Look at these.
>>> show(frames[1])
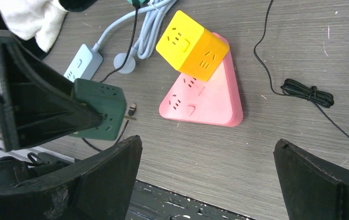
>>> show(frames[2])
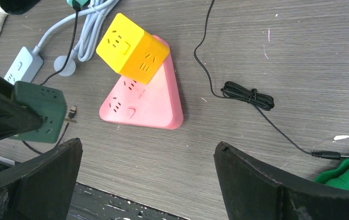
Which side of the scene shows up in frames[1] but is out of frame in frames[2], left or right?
left
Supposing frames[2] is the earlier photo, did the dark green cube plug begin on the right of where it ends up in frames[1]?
no
